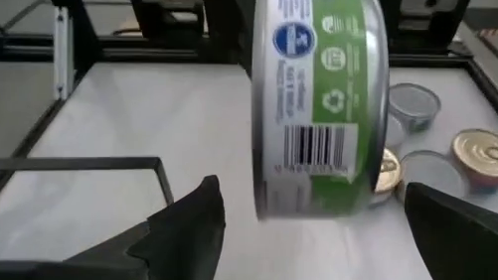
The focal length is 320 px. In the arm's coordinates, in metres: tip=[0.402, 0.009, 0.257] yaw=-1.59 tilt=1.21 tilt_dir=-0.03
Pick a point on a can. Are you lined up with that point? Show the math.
Can: pixel (320, 97)
Spot straight below the gripper: (320, 192)
Gap right in the image ~ -0.004 m
Gap up in the image ~ -0.003 m
Image right, in the arm's axes = (cos(yaw), sin(yaw)) = (cos(-1.59), sin(-1.59)) = (-0.019, -1.000)
Image up, in the arm's axes = (-sin(yaw), cos(yaw)) = (1.000, -0.019)
Move = gap right * image right + gap up * image up = -0.004 * (-0.019, -1.000) + (-0.003) * (1.000, -0.019) = (-0.003, 0.004) m
New position = tip + move = (0.402, 0.009) + (-0.003, 0.004) = (0.399, 0.013) m
Distance to move = sqrt((-0.003)**2 + 0.004**2) = 0.005 m
Lined up (within 0.02 m)? 0.005 < 0.02, so yes
